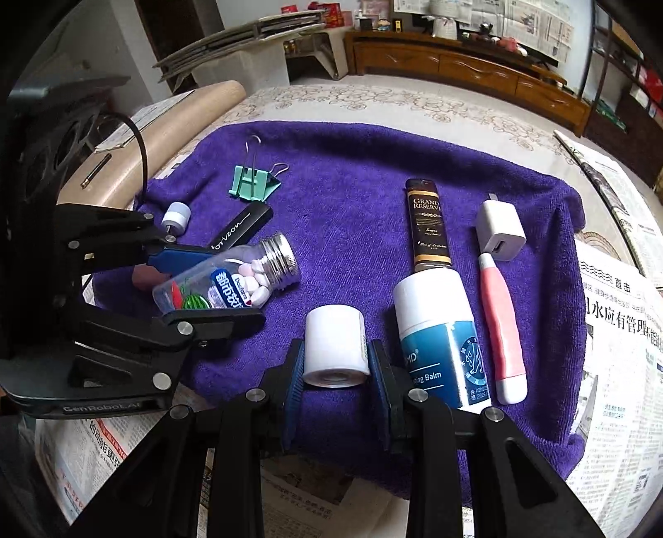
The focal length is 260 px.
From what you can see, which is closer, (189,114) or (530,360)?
(530,360)

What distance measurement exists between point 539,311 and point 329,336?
0.424ft

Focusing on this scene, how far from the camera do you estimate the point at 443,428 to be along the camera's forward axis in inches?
2.40

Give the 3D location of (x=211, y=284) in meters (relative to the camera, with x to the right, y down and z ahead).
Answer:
(-0.066, 0.001, 0.122)

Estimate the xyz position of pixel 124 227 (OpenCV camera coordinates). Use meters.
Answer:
(-0.128, -0.034, 0.112)

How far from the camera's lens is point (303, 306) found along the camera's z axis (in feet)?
0.474

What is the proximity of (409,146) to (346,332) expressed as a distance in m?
0.150

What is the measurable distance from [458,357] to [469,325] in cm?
1.6

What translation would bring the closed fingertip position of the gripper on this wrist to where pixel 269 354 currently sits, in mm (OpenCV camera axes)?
(-38, 3, 4)

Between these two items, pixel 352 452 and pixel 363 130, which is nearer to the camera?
pixel 352 452

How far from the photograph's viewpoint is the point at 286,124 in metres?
0.200

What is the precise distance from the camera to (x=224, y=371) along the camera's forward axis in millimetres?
129

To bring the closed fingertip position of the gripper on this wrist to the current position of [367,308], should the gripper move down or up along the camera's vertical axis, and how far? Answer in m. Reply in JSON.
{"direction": "up", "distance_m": 0.022}

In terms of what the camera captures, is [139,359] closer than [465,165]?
Yes

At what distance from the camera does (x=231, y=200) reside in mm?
200

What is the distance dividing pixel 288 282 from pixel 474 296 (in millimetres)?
108

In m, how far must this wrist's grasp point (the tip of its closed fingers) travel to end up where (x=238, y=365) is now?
0.057

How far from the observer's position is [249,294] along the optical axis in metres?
0.129

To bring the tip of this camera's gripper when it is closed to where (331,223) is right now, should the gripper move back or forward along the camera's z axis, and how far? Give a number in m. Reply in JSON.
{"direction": "forward", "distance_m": 0.042}

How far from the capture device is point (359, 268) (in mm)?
152

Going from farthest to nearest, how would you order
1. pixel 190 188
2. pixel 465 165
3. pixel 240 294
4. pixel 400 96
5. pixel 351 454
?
pixel 400 96 → pixel 190 188 → pixel 465 165 → pixel 240 294 → pixel 351 454

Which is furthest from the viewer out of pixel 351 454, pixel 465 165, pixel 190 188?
pixel 190 188

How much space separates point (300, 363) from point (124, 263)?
117mm

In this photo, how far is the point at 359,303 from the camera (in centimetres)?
14.1

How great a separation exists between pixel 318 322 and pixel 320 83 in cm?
196.6

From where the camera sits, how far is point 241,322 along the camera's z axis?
0.122 metres

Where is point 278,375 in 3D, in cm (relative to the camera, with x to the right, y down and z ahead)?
(-2.2, 3.5, 9.1)
